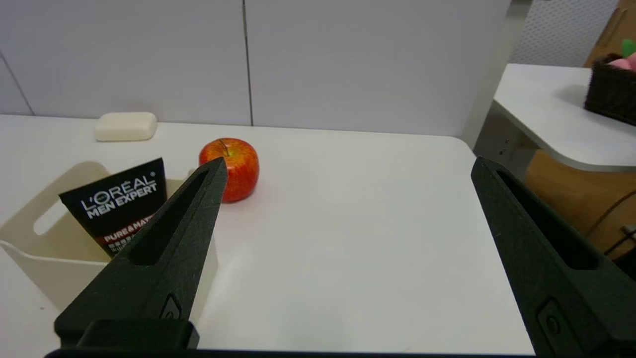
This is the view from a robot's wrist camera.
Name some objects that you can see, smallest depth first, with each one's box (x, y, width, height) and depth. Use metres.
1. white plastic bin: [0, 162, 218, 161]; 0.223 m
2. red apple: [199, 138, 60, 64]; 0.402 m
3. white soap bar: [95, 112, 62, 29]; 0.526 m
4. dark brown wicker basket: [584, 54, 52, 71]; 0.728 m

